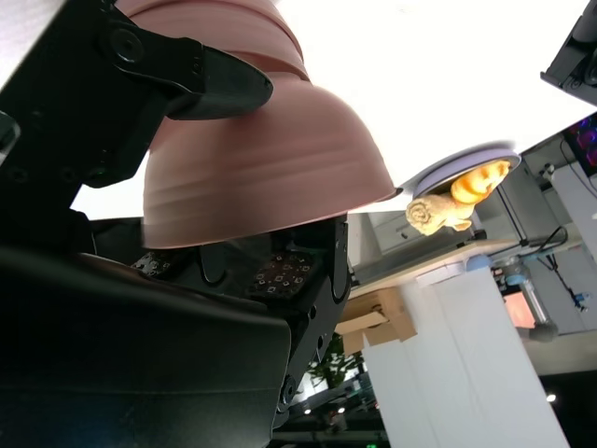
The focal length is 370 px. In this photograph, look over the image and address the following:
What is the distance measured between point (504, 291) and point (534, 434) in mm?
861

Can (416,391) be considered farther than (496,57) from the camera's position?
Yes

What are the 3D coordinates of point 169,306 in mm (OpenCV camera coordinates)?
(-23, 14, 64)

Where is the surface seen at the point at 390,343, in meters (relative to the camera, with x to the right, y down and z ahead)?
(0.511, 0.673, 2.098)

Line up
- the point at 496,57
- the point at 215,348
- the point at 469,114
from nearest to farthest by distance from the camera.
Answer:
the point at 215,348 → the point at 496,57 → the point at 469,114

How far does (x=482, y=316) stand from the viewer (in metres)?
1.825

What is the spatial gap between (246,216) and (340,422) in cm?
481.4

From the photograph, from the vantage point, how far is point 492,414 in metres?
1.769

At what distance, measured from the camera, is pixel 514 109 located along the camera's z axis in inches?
19.50

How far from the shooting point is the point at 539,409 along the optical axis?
1.662 meters

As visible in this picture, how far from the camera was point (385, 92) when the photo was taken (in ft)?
1.218

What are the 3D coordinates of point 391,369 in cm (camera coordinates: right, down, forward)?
(51.5, 81.6, 209.0)

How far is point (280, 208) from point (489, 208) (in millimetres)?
2221

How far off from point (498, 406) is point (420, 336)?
0.473 metres

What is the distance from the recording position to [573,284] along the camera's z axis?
3.449 m

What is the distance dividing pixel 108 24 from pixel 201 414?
0.251 feet

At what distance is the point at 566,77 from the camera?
0.176 m

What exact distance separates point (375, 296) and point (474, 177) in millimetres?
1523

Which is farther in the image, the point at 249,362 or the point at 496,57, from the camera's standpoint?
the point at 496,57

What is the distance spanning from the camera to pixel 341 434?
14.008 feet

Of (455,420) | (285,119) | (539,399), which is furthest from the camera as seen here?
(455,420)

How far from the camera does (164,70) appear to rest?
7.5 centimetres

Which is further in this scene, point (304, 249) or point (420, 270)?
point (420, 270)
